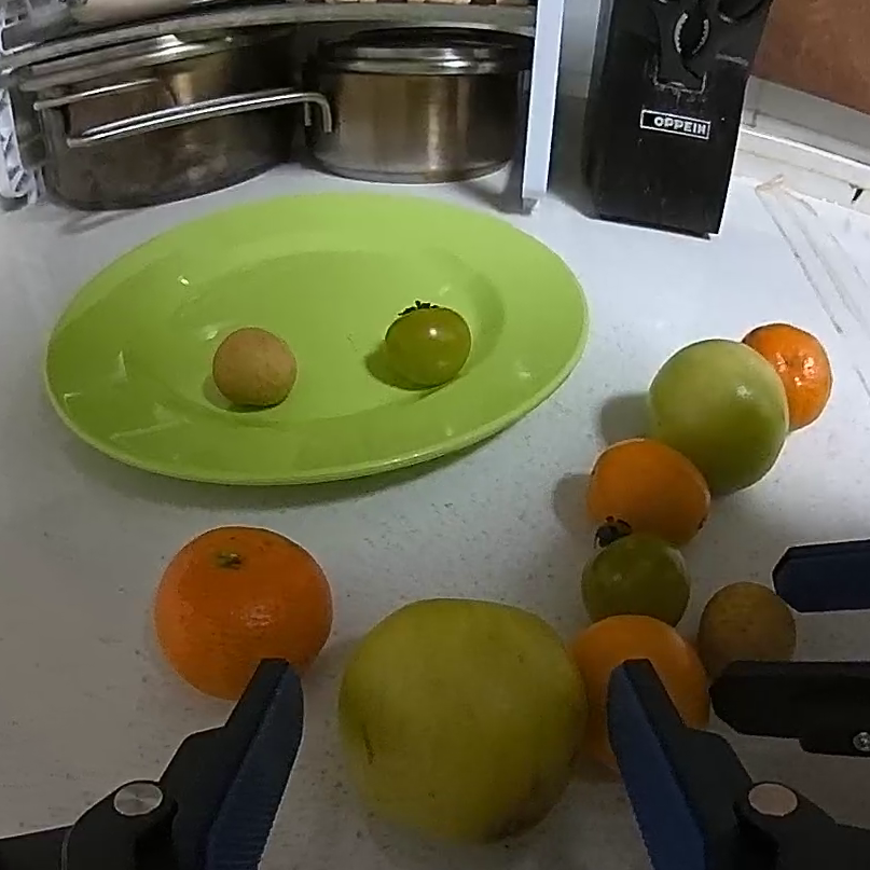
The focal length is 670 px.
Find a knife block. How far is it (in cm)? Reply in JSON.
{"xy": [656, 142], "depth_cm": 33.6}
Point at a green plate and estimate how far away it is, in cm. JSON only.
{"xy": [320, 268], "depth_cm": 30.0}
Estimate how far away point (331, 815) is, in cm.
13.6
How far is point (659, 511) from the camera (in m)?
0.176
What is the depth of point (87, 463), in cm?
20.9
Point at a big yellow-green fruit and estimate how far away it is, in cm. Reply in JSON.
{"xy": [464, 702], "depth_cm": 10.9}
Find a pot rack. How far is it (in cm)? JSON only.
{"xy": [3, 30], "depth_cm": 29.7}
